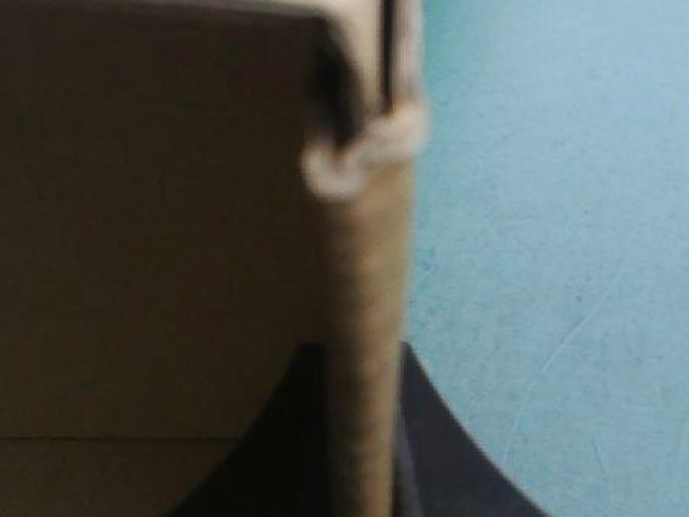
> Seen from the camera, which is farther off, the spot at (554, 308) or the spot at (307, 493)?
The spot at (554, 308).
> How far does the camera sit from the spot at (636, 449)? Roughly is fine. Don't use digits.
Twenty-three centimetres.
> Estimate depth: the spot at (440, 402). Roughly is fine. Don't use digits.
Ten centimetres.
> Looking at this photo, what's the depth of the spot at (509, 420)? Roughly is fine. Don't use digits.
Twenty-three centimetres.
